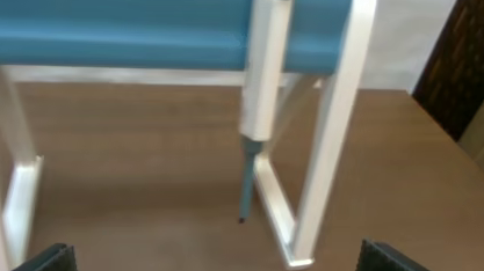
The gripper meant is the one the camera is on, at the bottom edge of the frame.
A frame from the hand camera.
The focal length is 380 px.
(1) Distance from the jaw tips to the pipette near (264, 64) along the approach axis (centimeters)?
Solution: roughly 19.0 centimeters
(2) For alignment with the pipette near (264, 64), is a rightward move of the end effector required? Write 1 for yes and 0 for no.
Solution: 1
